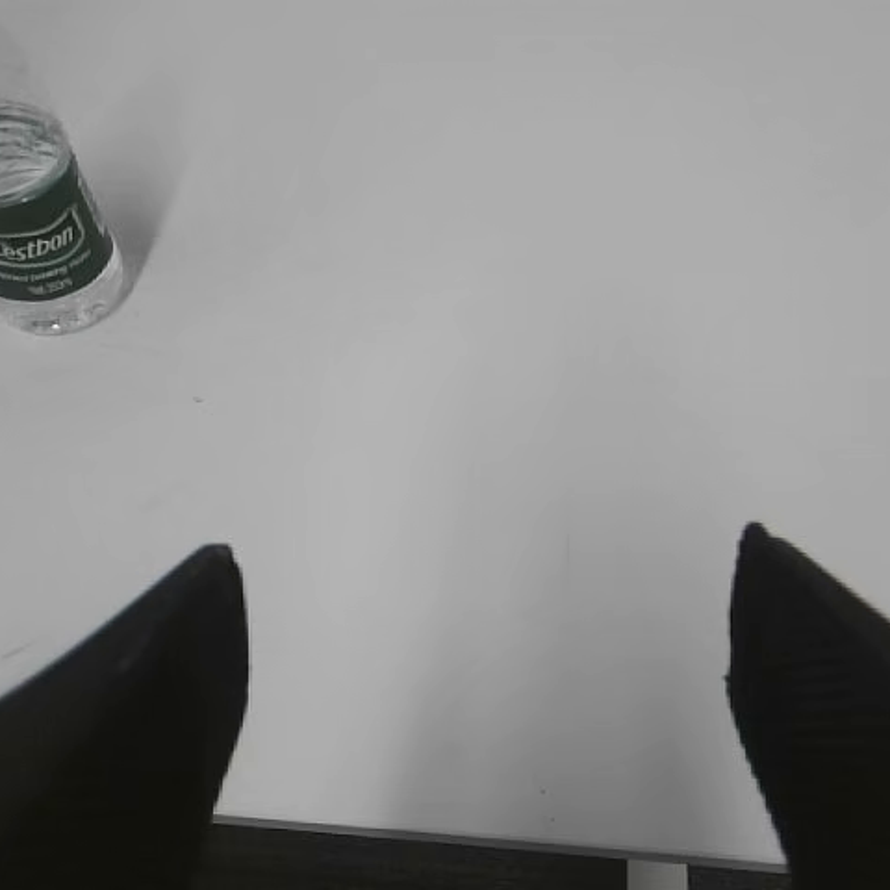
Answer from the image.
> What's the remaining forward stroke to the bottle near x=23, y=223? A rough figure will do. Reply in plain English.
Looks like 26 cm.
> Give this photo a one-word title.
Bottle
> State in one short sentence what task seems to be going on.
The open gripper may be about to pick up the water bottle, though it isn't touching it yet.
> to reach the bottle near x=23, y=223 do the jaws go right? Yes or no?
No
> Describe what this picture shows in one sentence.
A clear plastic bottle with a dark green label stands at the left of a mostly bare, pale tabletop, with two dark gripper fingers reaching in from the bottom corners.
